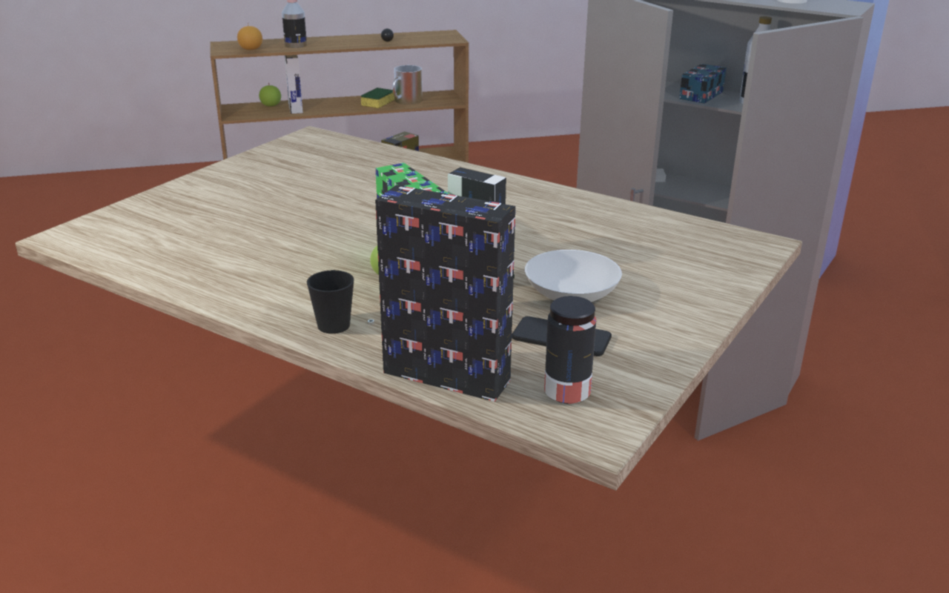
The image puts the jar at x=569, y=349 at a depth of 1.3 m.
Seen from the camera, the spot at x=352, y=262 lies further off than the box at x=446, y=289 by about 0.4 m.
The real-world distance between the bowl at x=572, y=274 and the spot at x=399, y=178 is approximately 0.4 m.
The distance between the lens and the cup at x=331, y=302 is 1.5 m.
